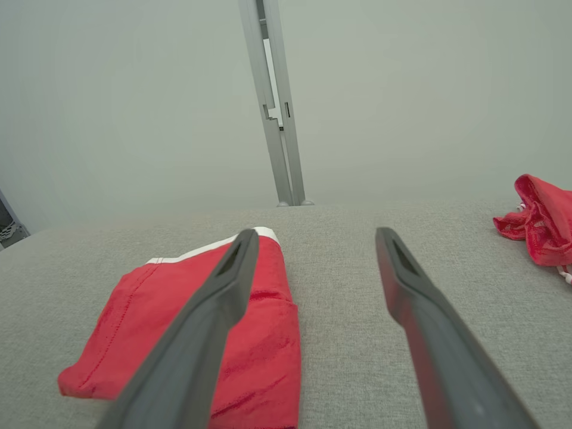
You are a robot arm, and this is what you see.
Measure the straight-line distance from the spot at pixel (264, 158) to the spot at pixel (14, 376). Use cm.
61.9cm

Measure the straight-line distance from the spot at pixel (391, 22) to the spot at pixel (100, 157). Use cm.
84.4cm

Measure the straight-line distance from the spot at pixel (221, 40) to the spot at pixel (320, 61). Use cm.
23.0cm

